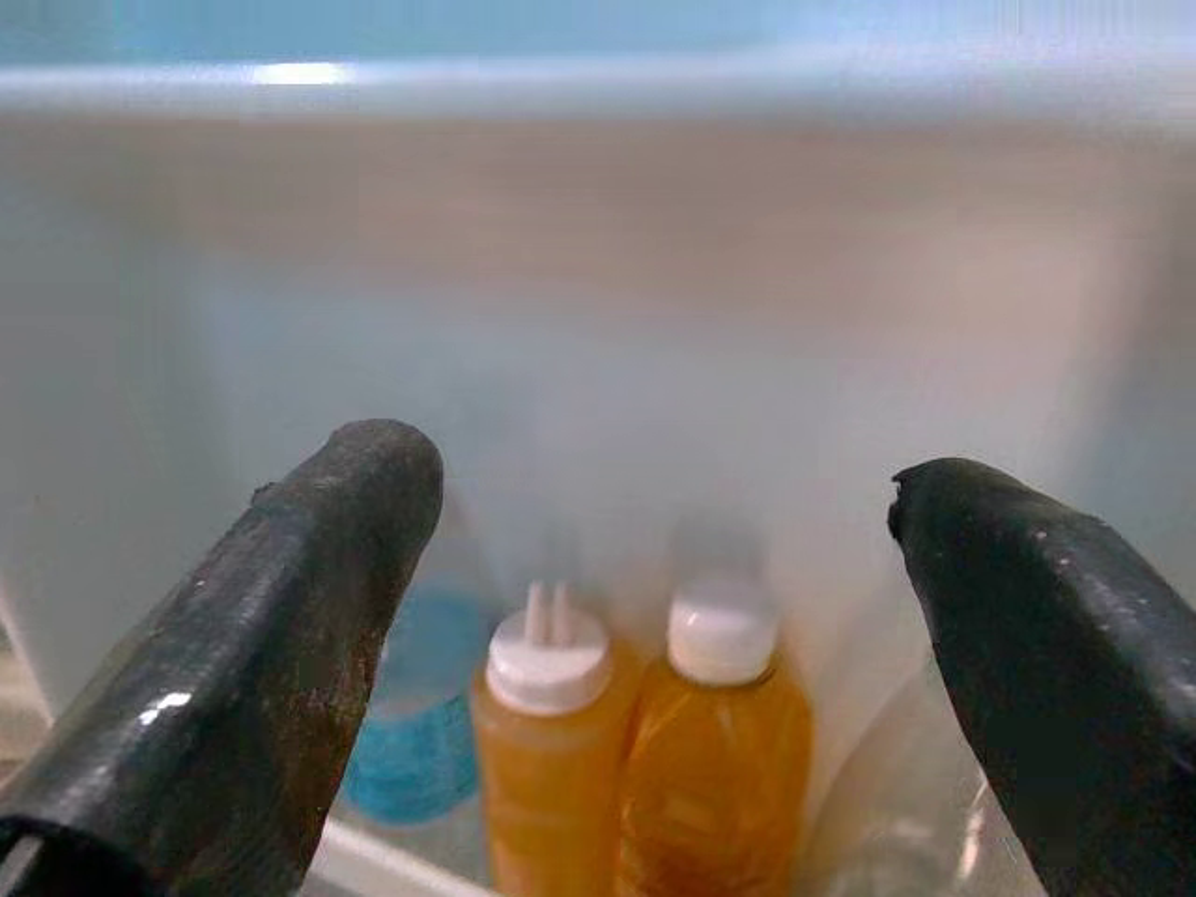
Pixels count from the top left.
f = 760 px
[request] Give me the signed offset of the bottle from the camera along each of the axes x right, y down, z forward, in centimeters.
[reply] (3.4, 9.3, 21.1)
